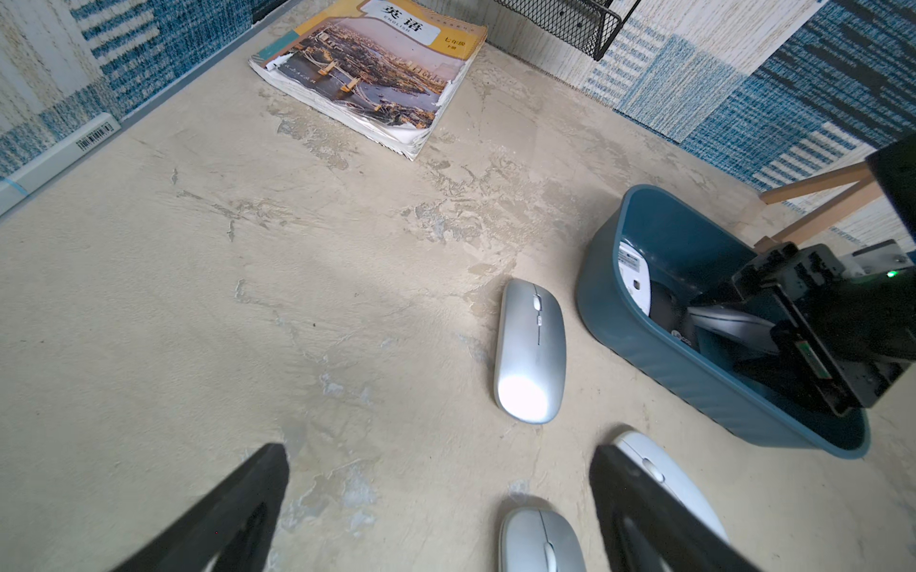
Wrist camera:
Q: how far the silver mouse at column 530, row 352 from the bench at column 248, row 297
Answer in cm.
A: Around 20.0 cm.
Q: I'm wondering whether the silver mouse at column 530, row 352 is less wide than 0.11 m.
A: Yes.
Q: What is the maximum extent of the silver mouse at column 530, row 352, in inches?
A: Around 4.0 in.
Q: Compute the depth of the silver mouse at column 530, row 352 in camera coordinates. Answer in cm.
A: Around 23.5 cm.
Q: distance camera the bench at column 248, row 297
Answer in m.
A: Around 0.218 m.
